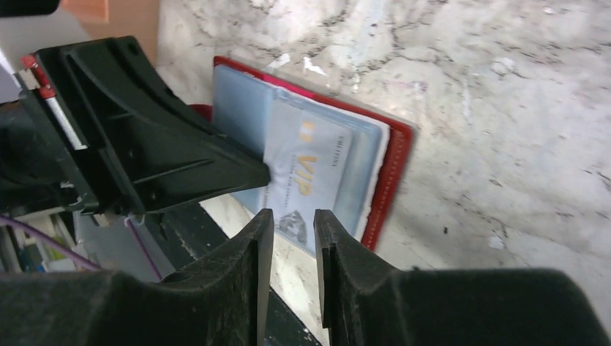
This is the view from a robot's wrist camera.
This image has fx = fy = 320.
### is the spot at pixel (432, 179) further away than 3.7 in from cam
Yes

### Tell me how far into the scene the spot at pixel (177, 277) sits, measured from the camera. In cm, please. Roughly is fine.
7 cm

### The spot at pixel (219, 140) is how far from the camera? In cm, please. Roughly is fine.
19 cm

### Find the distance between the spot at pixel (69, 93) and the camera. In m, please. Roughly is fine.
0.16 m

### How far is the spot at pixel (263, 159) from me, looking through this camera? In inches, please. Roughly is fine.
8 in

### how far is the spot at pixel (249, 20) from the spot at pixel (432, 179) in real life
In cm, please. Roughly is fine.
15 cm

